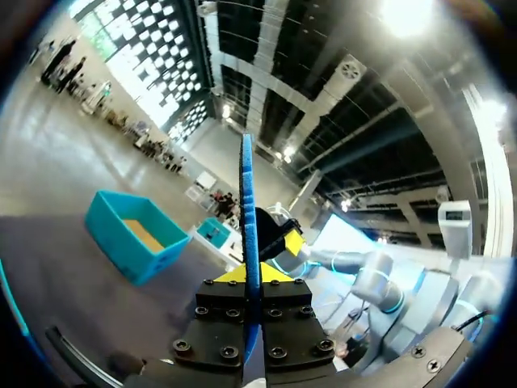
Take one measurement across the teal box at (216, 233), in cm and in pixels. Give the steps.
Real size ≈ 28.2 cm
Endpoints: (203, 222), (226, 241)
Size in the image = √((226 - 203)² + (241 - 222)²) = 30 px
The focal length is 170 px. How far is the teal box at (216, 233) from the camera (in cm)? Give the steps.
Depth = focal length × real size / size in the image = 170 × 28.2 / 30 = 159.8 cm
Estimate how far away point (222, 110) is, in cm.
767.5
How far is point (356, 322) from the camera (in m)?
1.993
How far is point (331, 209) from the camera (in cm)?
747.8
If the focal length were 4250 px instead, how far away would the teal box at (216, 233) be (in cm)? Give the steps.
Depth = focal length × real size / size in the image = 4250 × 28.2 / 30 = 3995.0 cm
